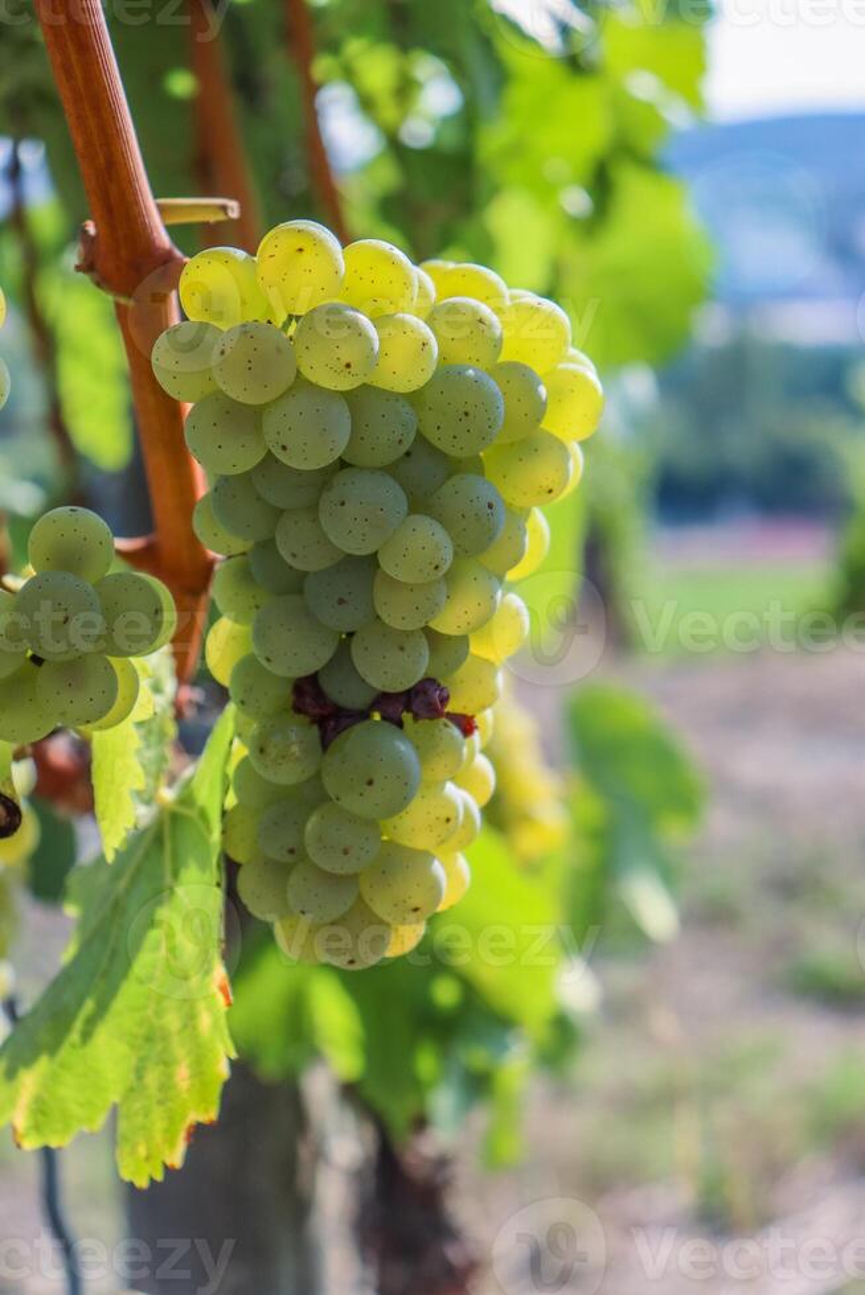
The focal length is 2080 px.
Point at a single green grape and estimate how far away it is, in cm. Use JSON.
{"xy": [372, 769], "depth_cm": 34.0}
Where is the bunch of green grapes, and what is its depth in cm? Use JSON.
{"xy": [369, 559], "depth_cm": 34.7}
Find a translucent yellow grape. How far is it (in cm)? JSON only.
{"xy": [299, 267], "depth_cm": 32.9}
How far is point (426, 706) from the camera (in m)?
0.348
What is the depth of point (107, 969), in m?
0.393
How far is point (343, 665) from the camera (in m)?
0.350
